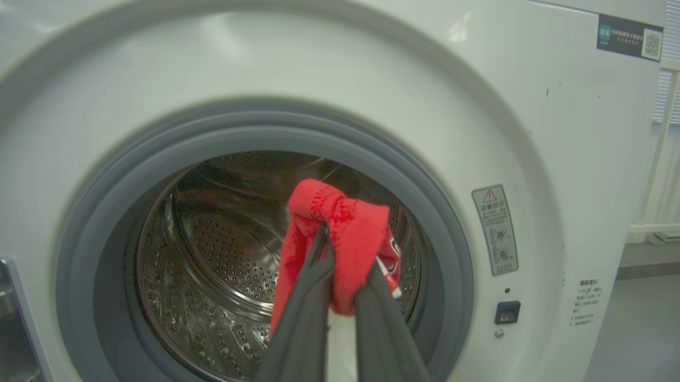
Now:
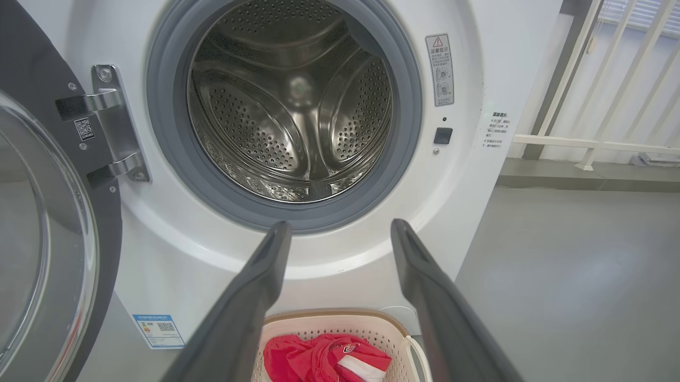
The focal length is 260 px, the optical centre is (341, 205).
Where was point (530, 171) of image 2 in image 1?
hidden
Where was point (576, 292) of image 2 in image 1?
out of view
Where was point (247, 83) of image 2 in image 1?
[237, 212]
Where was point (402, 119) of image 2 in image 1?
[448, 298]
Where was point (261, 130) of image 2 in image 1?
[251, 261]
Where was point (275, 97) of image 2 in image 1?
[269, 227]
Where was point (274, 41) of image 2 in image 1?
[267, 170]
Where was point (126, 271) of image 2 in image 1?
out of view
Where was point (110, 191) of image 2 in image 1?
out of view
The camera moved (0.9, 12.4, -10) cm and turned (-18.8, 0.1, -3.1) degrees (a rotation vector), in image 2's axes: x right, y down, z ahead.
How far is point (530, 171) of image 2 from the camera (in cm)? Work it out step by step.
Same point in image 1: hidden, so can't triangulate
Estimated depth ≈ 143.6 cm
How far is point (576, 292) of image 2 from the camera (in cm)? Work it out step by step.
Same point in image 1: out of view, so can't triangulate
Estimated depth ≈ 77.8 cm
